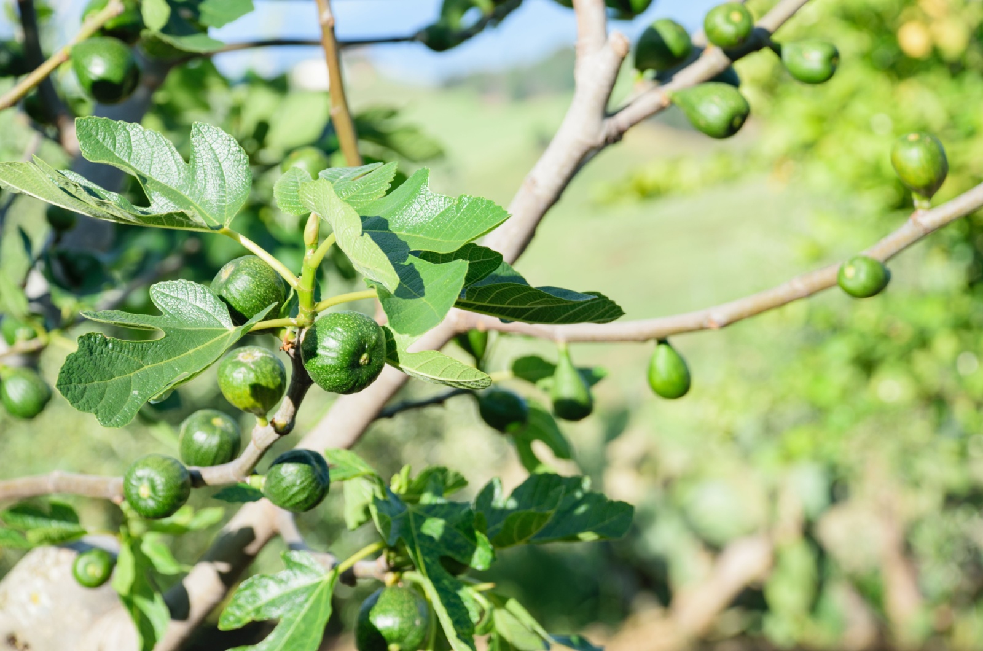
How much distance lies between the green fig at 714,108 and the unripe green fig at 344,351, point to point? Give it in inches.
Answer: Around 13.4 in.
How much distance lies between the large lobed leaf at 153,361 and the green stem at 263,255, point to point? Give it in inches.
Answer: Around 2.7 in.
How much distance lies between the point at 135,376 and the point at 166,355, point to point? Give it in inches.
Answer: Around 0.6 in.
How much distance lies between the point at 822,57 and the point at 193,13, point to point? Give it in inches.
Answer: Around 16.8 in.
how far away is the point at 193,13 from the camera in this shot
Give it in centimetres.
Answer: Around 80.3 cm.
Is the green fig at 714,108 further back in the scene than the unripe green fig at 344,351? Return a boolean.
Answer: True
